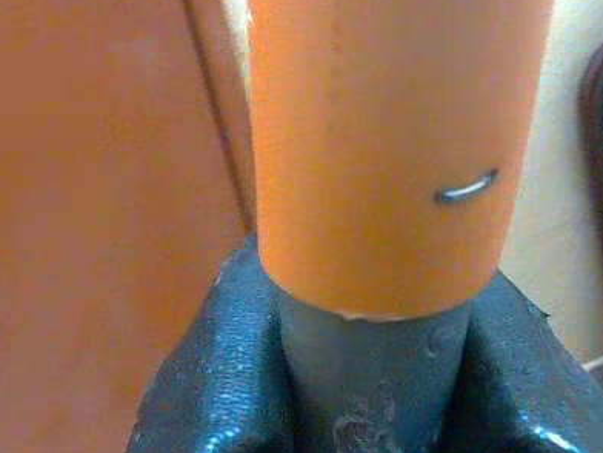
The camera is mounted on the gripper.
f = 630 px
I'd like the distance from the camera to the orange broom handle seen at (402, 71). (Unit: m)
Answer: 0.052
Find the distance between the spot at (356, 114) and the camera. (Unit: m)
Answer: 0.054
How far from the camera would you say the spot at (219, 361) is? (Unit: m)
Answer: 0.065
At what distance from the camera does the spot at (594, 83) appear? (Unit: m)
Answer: 0.771
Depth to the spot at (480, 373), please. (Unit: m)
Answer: 0.065
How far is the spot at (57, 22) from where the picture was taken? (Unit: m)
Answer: 0.605
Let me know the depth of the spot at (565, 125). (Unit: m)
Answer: 0.827
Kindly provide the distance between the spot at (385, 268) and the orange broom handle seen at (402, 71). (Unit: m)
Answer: 0.017
